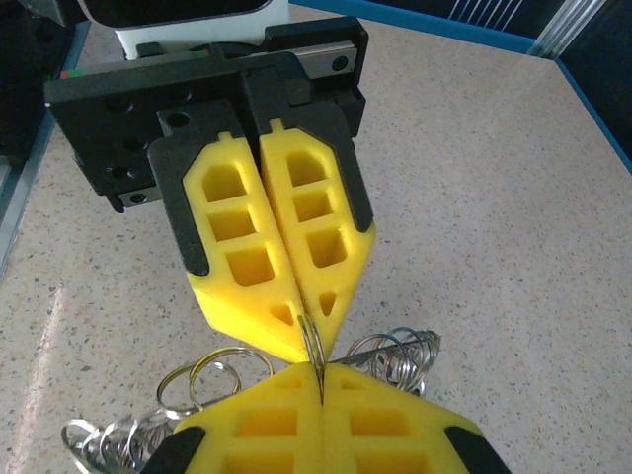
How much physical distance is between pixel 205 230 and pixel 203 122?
31 millimetres

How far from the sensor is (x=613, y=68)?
0.617 metres

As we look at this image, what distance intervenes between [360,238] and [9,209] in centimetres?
30.1

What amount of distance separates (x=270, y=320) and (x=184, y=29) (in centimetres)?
9.3

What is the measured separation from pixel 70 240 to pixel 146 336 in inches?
3.77

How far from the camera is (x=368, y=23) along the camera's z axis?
0.575 m

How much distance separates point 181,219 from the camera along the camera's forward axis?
3.85 inches

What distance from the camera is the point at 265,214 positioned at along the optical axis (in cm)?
10.3

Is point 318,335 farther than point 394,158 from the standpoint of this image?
No

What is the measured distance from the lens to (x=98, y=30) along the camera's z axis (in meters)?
0.412

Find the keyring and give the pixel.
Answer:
[312,341]

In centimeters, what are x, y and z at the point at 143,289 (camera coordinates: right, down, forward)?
(-12.7, 3.6, 28.0)

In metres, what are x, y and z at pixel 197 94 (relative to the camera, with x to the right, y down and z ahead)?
(-0.035, -0.042, 0.111)

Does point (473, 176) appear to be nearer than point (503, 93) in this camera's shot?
Yes

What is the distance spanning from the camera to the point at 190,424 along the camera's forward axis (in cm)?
6.4

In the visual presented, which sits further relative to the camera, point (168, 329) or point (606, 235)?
point (606, 235)

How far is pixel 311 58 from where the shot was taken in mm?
129

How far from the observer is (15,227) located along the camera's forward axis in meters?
0.279
